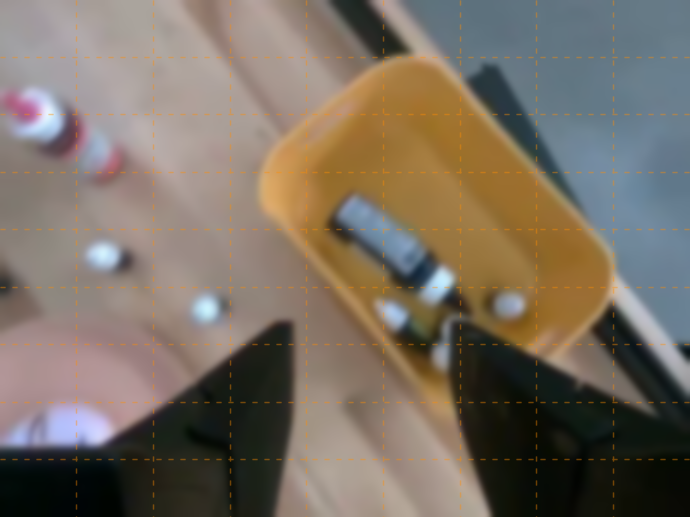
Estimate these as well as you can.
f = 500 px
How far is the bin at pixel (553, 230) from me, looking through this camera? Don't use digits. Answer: three hundred thirty-five millimetres
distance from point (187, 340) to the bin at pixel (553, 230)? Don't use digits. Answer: two hundred sixty-nine millimetres
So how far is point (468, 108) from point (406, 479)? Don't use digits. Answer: two hundred fifty-seven millimetres
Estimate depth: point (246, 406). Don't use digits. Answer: sixty-seven millimetres
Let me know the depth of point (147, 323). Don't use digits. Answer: three hundred sixty-nine millimetres
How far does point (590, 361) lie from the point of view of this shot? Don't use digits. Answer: three hundred seventy-four millimetres
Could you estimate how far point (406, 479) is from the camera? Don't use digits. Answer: three hundred fifty-seven millimetres
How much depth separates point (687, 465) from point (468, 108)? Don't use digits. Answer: two hundred seventy-six millimetres
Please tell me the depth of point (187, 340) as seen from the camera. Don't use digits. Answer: three hundred sixty-eight millimetres
